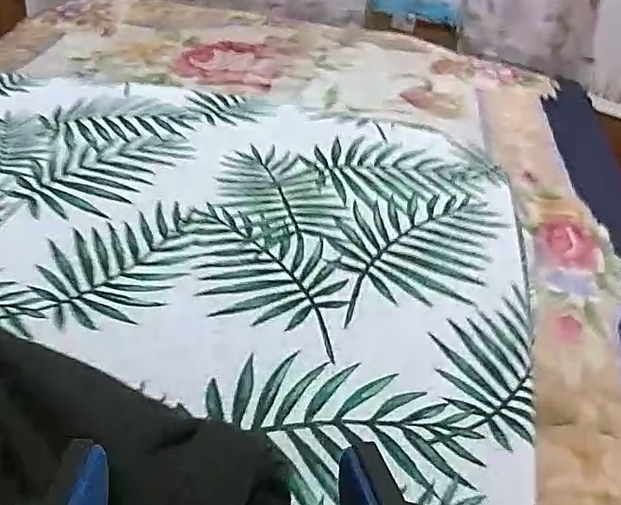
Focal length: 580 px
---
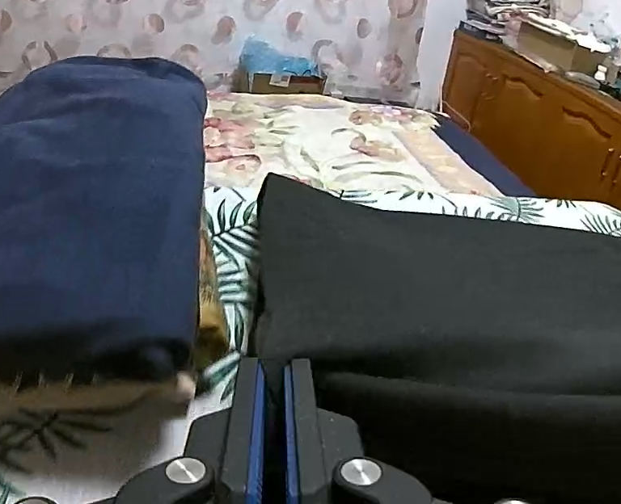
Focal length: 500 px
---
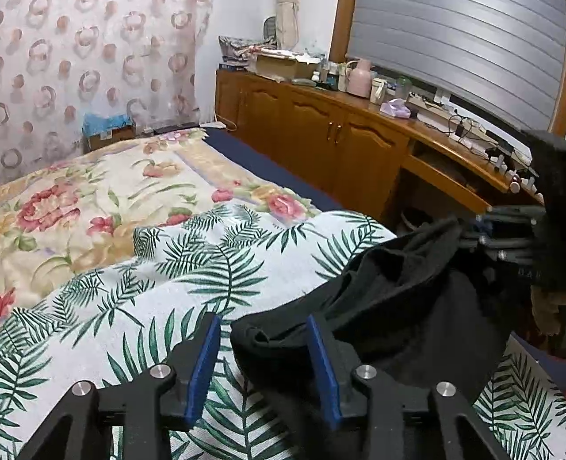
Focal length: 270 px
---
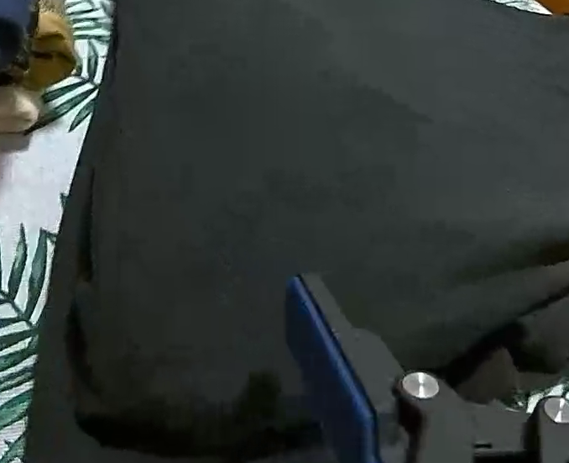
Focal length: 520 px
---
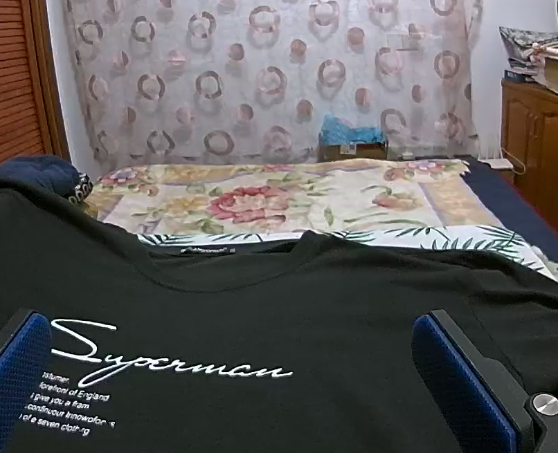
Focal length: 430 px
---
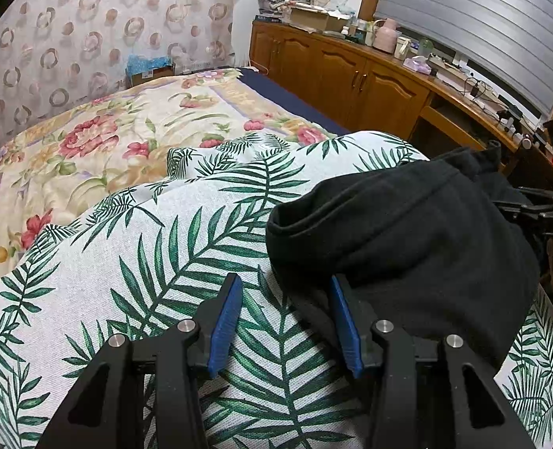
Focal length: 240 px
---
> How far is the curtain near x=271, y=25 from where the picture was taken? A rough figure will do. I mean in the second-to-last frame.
Its depth is about 194 cm.
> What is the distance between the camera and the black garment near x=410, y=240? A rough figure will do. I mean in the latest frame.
The black garment near x=410, y=240 sits about 11 cm away.
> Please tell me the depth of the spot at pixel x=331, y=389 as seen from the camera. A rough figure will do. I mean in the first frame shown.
25 cm from the camera.
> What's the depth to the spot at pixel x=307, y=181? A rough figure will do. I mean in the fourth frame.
The camera is 20 cm from the spot at pixel x=307, y=181.
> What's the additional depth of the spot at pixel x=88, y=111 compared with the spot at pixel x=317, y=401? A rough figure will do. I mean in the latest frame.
It's 62 cm deeper.
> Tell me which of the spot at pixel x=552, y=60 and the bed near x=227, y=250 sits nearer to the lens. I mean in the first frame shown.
The bed near x=227, y=250 is nearer.
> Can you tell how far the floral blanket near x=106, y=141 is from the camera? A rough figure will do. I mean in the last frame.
Close to 60 cm.
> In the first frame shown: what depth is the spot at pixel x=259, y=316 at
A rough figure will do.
It's 28 cm away.
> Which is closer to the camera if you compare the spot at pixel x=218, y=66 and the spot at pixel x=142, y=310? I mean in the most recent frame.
The spot at pixel x=142, y=310 is in front.
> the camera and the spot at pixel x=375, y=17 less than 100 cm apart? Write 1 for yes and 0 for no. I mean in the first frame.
0
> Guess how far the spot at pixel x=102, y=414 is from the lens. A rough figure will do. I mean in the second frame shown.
I'd say 21 cm.
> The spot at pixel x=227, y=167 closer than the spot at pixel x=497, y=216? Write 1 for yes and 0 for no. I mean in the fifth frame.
0
